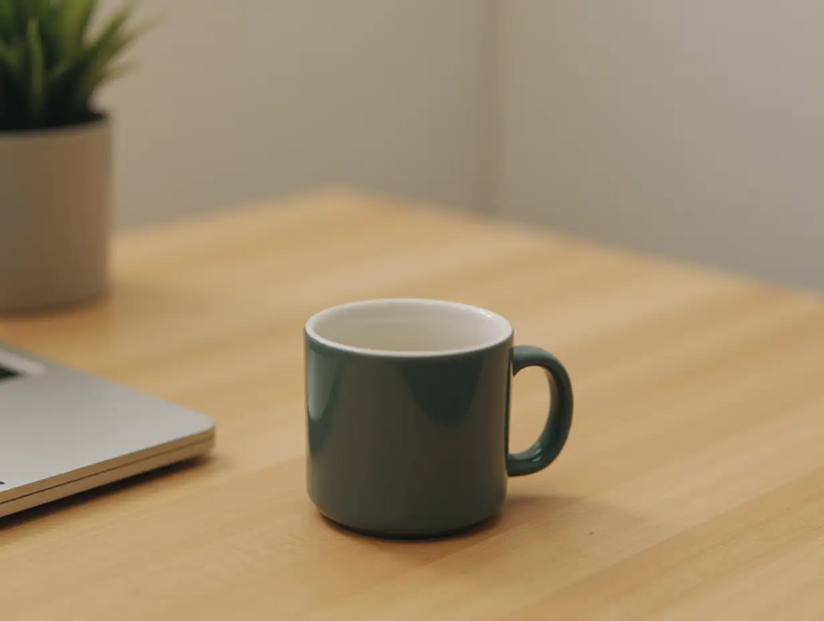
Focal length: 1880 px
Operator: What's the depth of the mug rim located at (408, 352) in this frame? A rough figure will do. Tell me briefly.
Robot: Roughly 804 mm.
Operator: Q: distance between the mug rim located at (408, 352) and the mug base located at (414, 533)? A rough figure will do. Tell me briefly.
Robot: About 77 mm apart.
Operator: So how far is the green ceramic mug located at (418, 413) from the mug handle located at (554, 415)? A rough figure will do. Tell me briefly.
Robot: I'd say 82 mm.
